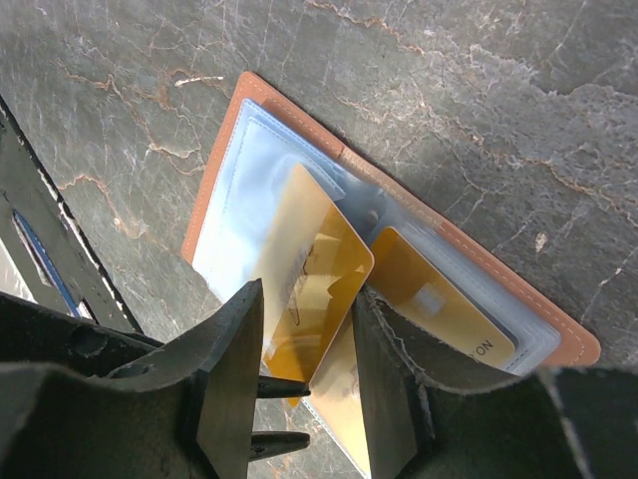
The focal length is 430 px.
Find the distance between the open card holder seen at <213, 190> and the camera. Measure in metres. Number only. 0.202
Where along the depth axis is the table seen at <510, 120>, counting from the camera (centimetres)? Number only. 12.5
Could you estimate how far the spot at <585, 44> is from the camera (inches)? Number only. 4.4
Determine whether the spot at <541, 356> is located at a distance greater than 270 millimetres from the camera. no
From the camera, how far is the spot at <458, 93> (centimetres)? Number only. 13.1
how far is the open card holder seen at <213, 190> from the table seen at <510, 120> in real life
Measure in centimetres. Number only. 13.1
